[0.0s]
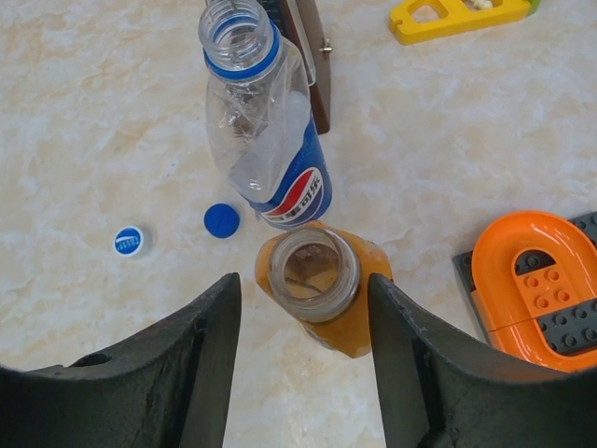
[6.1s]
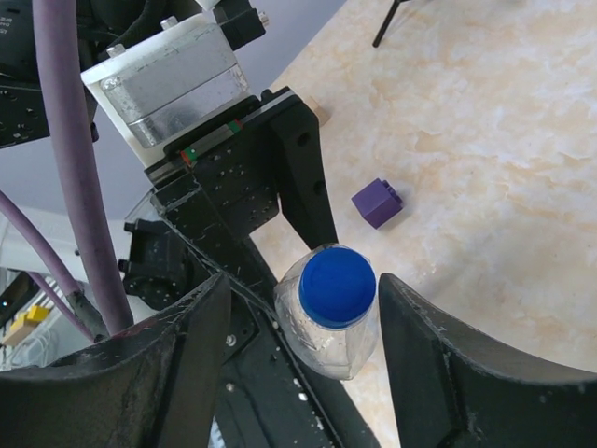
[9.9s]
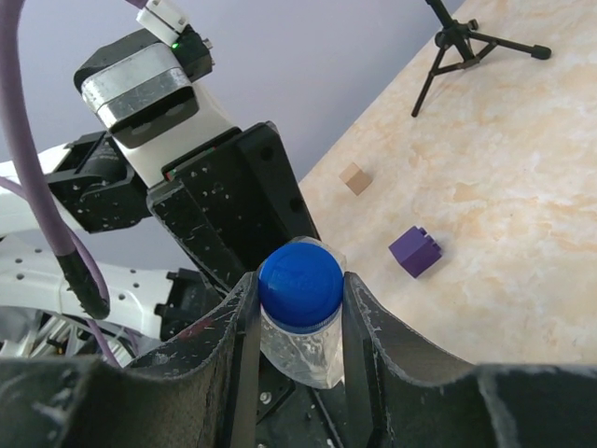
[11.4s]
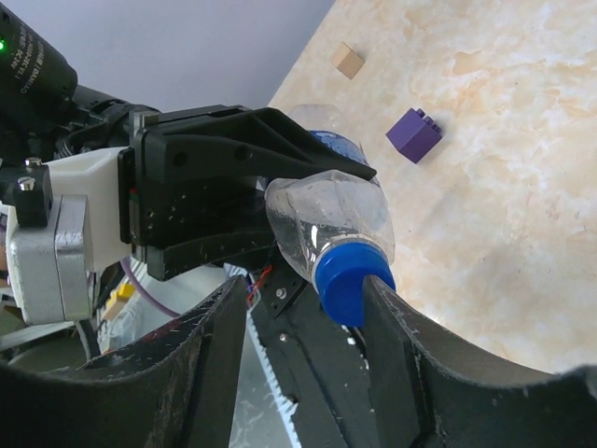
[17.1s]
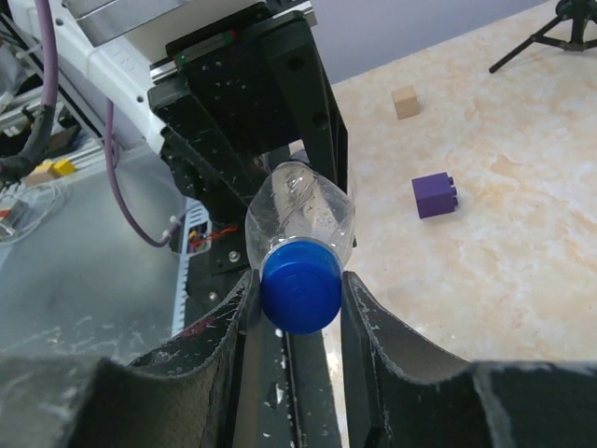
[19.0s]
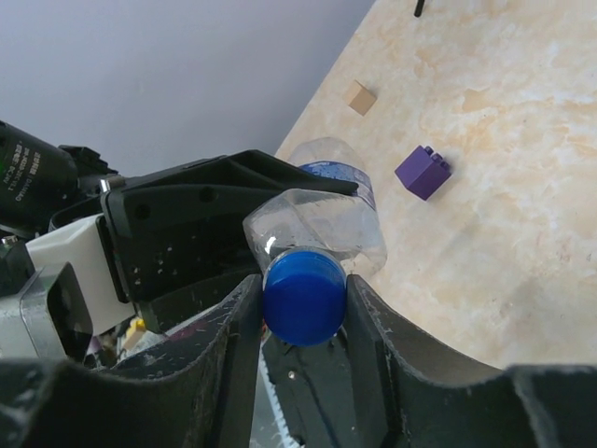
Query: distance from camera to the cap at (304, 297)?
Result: approx. 13.6 cm
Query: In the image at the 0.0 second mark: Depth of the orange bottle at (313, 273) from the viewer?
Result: approx. 15.6 cm
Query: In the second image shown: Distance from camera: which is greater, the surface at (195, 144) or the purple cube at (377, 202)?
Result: the purple cube at (377, 202)
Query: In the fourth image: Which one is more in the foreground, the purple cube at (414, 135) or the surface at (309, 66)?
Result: the purple cube at (414, 135)
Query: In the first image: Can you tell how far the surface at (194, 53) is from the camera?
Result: approx. 44.0 cm
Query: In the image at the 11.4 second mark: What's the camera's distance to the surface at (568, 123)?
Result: approx. 31.3 cm
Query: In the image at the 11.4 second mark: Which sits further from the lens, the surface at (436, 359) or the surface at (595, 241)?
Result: the surface at (595, 241)
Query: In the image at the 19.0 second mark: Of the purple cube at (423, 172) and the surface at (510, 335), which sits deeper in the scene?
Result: the purple cube at (423, 172)
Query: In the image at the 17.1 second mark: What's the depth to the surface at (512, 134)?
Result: approx. 47.4 cm
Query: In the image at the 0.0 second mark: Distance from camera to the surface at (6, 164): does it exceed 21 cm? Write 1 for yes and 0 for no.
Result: 1
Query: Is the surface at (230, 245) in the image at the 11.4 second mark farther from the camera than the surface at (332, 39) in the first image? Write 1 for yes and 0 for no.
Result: 0
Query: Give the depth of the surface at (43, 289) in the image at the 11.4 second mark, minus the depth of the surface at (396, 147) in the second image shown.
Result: -32.7 cm
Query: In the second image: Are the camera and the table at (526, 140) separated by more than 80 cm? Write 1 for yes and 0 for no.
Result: 0
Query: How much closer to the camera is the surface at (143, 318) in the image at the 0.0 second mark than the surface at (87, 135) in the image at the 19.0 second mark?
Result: 31.0 cm
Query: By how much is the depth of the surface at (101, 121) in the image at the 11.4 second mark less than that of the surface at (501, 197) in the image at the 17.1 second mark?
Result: 19.4 cm
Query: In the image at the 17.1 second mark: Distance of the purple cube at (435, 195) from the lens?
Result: approx. 41.5 cm
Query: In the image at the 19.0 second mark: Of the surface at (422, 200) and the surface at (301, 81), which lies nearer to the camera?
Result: the surface at (422, 200)
